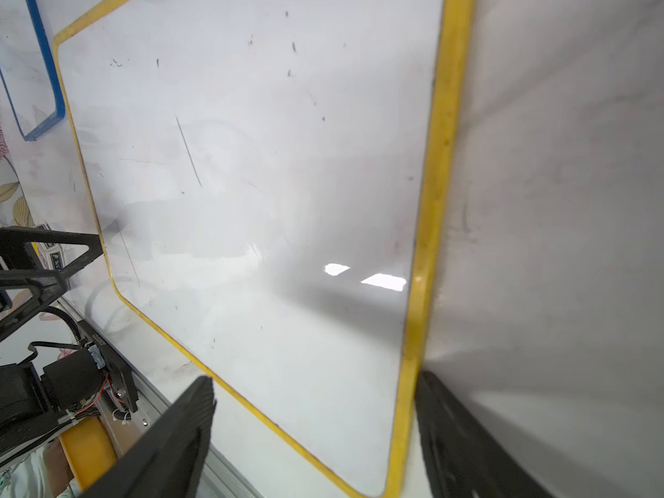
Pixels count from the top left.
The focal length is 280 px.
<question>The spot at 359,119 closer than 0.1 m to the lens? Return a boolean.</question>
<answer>true</answer>
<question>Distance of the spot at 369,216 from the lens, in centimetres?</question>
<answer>Depth: 9.1 cm.</answer>
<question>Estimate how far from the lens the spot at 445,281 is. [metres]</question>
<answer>I'd say 0.085 m.</answer>
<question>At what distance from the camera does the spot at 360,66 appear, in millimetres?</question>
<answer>Close to 77 mm.</answer>
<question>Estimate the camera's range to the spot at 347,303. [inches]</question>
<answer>It's roughly 4.2 in from the lens.</answer>
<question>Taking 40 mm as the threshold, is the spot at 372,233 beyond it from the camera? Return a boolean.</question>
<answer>true</answer>
